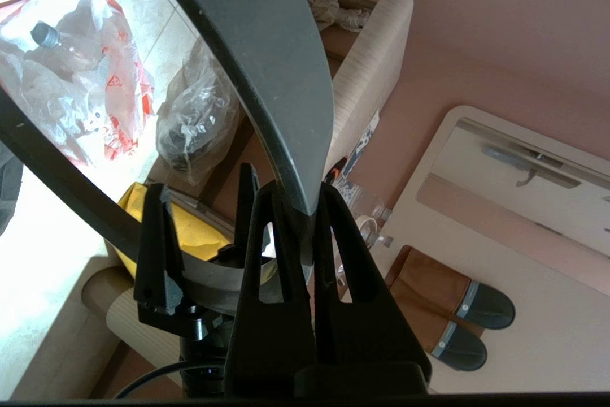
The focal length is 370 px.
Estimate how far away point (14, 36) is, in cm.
49.7
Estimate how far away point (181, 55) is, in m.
0.817
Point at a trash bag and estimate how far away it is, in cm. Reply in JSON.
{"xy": [198, 113], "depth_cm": 81.6}
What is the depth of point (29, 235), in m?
0.750
